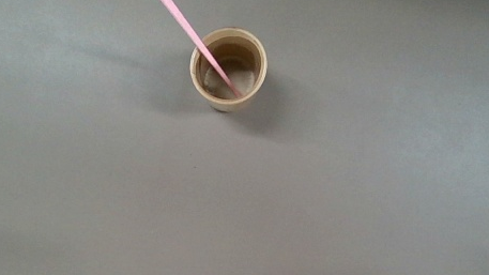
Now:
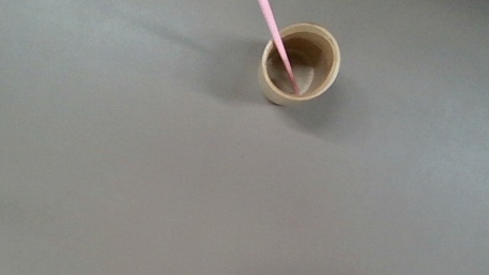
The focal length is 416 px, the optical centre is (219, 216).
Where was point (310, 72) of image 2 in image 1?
[251, 76]
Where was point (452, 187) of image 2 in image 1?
[410, 174]
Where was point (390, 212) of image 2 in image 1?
[351, 206]
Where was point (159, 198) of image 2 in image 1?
[119, 218]
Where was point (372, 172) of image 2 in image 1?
[328, 168]
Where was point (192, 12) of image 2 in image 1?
[127, 31]
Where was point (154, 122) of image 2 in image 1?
[104, 143]
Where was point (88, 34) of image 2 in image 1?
[29, 65]
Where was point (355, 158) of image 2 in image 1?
[308, 156]
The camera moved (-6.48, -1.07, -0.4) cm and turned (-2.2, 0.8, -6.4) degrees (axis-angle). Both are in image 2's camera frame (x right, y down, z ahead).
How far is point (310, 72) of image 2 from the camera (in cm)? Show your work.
In image 1: (251, 76)
Lens distortion: small
With the camera's turn undone = (251, 76) rotated by (2.2, -0.8, 6.4) degrees = (262, 62)
Disparity in x = 262 − 310 = -48 px
Pixels from centre = 262 − 219 = 43 px
Depth = (focal length × move right − pixels from centre × move ahead) ÷ disparity = (416 × (-6.48) − 43 × (-0.4)) ÷ (-48) = (-2695.68 − (-17.2)) ÷ (-48) = -2678.48 ÷ (-48) = 55.8 cm
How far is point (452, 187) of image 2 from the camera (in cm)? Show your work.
In image 1: (410, 174)
Lens distortion: small
With the camera's turn undone = (410, 174) rotated by (2.2, -0.8, 6.4) degrees = (408, 179)
Disparity in x = 408 − 452 = -44 px
Pixels from centre = 408 − 219 = 189 px
Depth = (focal length × move right − pixels from centre × move ahead) ÷ disparity = (416 × (-6.48) − 189 × (-0.4)) ÷ (-44) = (-2695.68 − (-75.6)) ÷ (-44) = -2620.08 ÷ (-44) = 59.5 cm
